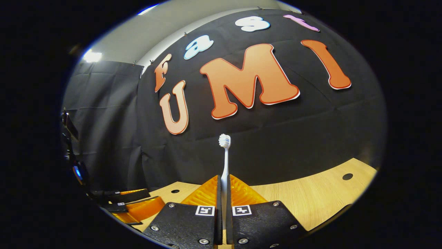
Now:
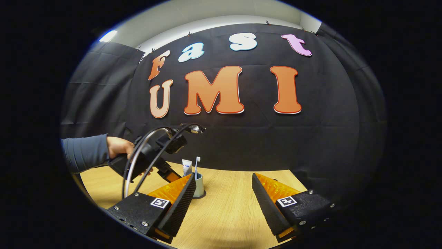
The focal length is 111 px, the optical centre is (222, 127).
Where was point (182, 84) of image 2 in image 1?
[199, 82]
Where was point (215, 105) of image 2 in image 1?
[257, 95]
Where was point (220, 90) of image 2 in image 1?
[257, 73]
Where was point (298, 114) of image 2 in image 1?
[351, 88]
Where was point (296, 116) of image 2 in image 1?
[350, 90]
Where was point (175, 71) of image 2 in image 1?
[184, 71]
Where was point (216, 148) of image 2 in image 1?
[273, 157]
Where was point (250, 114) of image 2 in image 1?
[306, 97]
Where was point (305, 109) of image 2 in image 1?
[352, 81]
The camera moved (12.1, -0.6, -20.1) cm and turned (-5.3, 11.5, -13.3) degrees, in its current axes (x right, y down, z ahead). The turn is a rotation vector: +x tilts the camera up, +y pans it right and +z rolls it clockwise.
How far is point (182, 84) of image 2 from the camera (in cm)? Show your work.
In image 1: (199, 82)
Lens distortion: too large to triangulate
Estimated depth ≈ 62.9 cm
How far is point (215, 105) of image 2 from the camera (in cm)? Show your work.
In image 1: (257, 95)
Lens distortion: too large to triangulate
Estimated depth ≈ 57.9 cm
